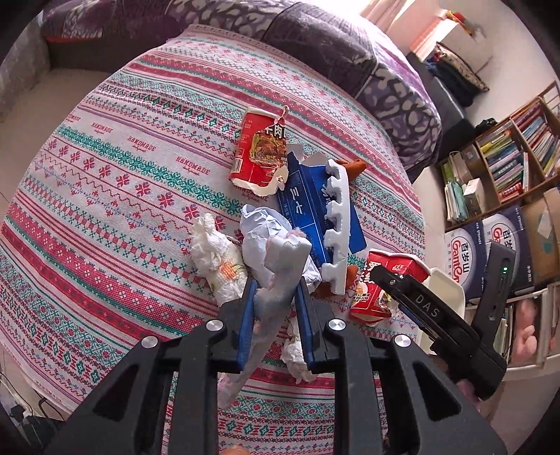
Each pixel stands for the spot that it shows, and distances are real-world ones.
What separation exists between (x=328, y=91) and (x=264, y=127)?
240 mm

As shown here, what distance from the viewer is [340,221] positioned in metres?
0.195

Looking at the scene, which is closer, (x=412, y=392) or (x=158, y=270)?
(x=412, y=392)

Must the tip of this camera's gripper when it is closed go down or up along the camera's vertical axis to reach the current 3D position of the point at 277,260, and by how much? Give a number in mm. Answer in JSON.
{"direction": "up", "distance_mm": 22}

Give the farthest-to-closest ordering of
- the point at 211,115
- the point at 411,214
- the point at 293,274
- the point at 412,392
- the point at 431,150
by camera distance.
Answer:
1. the point at 431,150
2. the point at 411,214
3. the point at 211,115
4. the point at 293,274
5. the point at 412,392

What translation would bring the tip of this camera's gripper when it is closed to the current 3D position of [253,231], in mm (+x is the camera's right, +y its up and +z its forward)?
(-18, 35, 43)

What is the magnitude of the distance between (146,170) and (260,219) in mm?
134

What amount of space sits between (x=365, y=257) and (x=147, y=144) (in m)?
0.299

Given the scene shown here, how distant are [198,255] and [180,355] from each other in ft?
0.368

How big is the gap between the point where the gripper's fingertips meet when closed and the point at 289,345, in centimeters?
7.9

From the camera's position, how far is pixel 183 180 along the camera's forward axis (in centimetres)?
20.2

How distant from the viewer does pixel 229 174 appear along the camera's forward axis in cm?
22.5

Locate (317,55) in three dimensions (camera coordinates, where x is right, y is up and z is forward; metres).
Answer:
(0.094, 0.395, 0.355)

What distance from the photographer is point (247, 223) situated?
178mm

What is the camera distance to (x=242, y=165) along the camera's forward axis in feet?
0.653

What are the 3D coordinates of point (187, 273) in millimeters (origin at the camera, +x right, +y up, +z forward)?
(-80, -37, 181)

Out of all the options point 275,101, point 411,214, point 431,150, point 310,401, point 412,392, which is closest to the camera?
point 412,392

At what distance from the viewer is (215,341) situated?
0.071m

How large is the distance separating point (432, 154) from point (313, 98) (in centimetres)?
45.1

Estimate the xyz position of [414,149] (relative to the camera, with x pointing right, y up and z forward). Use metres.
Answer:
(0.362, 0.215, 0.447)

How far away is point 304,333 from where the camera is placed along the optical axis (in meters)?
0.077

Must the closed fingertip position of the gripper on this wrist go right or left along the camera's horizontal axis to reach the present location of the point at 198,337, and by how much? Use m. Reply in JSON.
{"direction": "left", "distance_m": 0.028}

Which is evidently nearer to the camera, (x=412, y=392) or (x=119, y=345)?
(x=412, y=392)

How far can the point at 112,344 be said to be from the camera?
13.2 cm

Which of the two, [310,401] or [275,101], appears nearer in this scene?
[310,401]

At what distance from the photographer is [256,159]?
0.621 ft

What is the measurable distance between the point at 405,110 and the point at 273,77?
1.146 ft
